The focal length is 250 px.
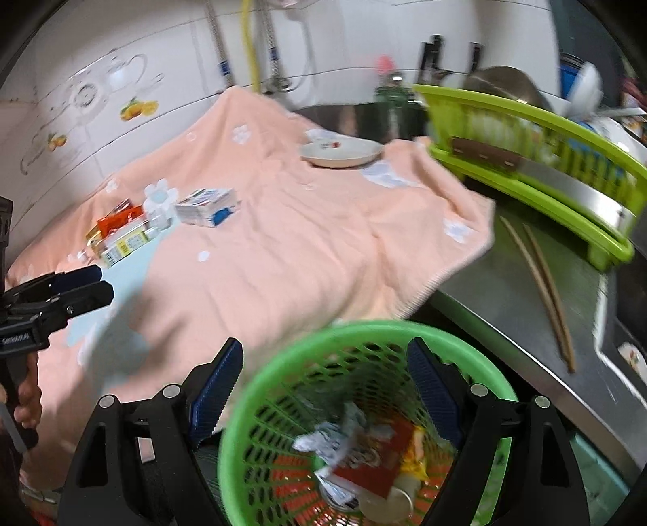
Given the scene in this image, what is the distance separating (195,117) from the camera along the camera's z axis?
47.2cm

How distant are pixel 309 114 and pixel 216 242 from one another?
0.54 metres

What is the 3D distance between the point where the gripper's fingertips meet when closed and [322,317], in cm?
12.2

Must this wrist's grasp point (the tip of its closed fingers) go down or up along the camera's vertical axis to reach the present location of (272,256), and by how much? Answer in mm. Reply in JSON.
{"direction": "up", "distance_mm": 58}

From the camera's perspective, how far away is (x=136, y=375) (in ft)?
0.61

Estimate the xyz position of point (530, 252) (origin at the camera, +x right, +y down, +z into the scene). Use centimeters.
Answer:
(26.6, -2.9, 23.6)

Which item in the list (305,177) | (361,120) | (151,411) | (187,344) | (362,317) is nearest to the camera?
(151,411)

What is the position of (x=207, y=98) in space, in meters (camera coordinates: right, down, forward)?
(-0.292, -0.449, 0.461)

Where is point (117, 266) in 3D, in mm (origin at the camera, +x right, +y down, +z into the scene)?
(-382, -17, 345)

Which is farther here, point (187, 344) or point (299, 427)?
point (299, 427)

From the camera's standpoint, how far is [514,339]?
0.553ft

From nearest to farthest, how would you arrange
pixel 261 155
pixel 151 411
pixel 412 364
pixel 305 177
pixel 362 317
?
pixel 151 411, pixel 412 364, pixel 362 317, pixel 305 177, pixel 261 155

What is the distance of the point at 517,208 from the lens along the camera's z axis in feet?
1.01

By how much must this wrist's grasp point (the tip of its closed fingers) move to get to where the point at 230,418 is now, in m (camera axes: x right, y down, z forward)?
(-0.085, 0.093, 0.057)

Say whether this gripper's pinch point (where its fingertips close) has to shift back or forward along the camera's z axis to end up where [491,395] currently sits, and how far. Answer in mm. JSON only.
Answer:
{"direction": "back", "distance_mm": 65}

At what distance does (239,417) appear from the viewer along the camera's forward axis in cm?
18.7

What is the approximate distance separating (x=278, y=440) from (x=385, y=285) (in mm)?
216

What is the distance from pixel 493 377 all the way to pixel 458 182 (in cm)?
25.9

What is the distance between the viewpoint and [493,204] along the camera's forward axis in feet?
1.06

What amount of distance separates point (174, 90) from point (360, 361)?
2.277 ft

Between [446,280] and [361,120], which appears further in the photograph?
[361,120]

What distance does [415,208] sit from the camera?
315mm

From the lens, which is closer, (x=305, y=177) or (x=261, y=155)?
(x=305, y=177)

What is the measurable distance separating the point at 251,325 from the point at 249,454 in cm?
12.9

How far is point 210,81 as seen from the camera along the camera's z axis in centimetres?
43.7

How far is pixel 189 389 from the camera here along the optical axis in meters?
0.07

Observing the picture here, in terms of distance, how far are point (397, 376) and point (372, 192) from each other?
26.9cm
